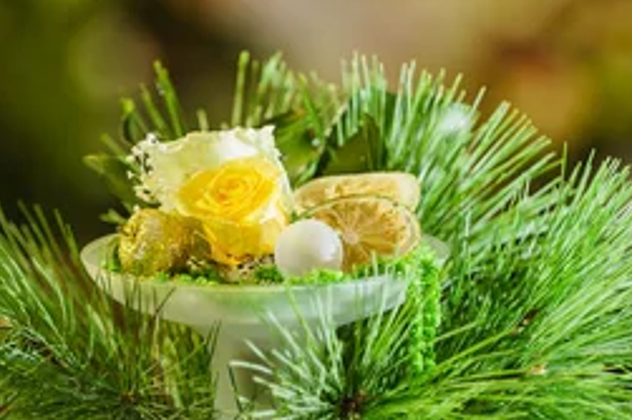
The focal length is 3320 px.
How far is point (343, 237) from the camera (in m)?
1.03
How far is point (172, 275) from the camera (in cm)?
102.4
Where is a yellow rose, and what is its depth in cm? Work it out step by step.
Pixel: (237, 207)
Edge pixels: (187, 179), (280, 230)
Span in pixels = √((280 − 187)² + (230 − 179)²) = 106 px
Physical span ≈ 3.2 cm
Distance = focal length × physical span / span in pixels = 3320 × 3.2 / 106 = 100.2 cm
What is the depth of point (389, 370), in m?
1.02
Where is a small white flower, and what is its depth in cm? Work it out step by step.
Pixel: (192, 159)
Edge pixels: (137, 177), (273, 134)
Span in pixels = √((273 − 137)² + (177 − 134)²) = 143 px
Physical span ≈ 4.4 cm
Distance = focal length × physical span / span in pixels = 3320 × 4.4 / 143 = 102.2 cm
